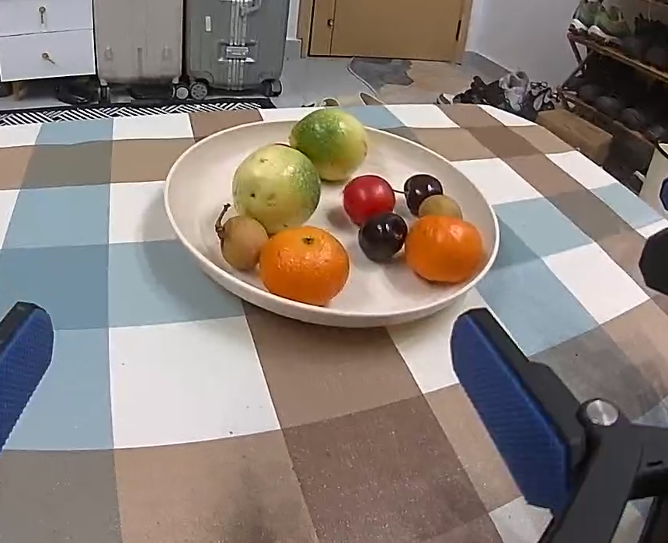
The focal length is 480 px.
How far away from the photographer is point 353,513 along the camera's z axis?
18.6 cm

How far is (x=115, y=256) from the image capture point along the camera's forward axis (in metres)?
0.277

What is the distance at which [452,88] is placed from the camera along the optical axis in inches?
95.49

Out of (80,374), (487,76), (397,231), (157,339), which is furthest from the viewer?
(487,76)

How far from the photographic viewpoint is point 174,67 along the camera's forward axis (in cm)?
165.5

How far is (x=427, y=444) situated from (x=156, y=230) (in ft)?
0.710

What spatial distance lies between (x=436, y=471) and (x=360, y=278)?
0.132 metres

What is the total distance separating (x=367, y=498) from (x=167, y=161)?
30.2 cm

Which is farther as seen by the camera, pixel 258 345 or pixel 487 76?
pixel 487 76

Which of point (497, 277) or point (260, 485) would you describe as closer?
point (260, 485)

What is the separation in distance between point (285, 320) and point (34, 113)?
1.684m

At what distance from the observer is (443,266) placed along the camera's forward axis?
282 millimetres

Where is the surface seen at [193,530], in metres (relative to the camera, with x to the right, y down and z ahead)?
(-0.050, 0.108, 0.167)

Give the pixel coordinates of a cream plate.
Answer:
(426, 303)

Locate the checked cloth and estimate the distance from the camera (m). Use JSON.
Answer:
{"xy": [77, 273], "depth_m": 0.259}

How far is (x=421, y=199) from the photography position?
0.348 meters

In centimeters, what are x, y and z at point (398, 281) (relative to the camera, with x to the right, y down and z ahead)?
(4.1, 0.7, 29.9)

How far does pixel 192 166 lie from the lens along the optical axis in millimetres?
325

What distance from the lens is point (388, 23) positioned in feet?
8.485
